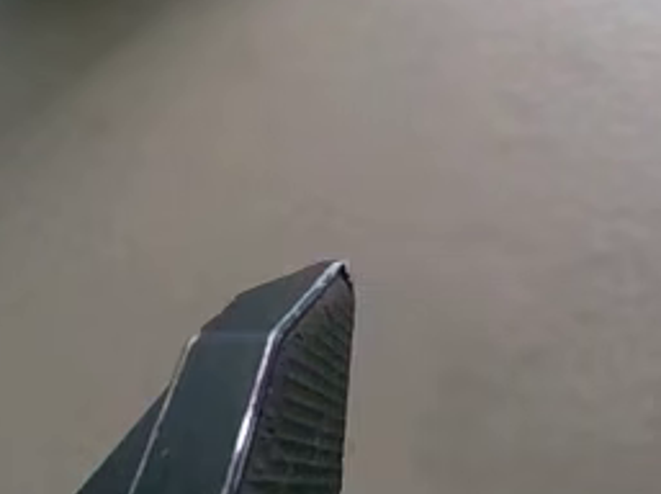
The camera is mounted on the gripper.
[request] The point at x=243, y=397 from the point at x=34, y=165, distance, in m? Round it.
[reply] 0.15m
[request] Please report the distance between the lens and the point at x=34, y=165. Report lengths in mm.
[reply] 215mm
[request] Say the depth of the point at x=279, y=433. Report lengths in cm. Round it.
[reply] 7cm
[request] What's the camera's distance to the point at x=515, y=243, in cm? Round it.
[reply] 16cm
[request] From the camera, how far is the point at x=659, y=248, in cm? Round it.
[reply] 15cm
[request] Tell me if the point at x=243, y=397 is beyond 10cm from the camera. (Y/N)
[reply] N
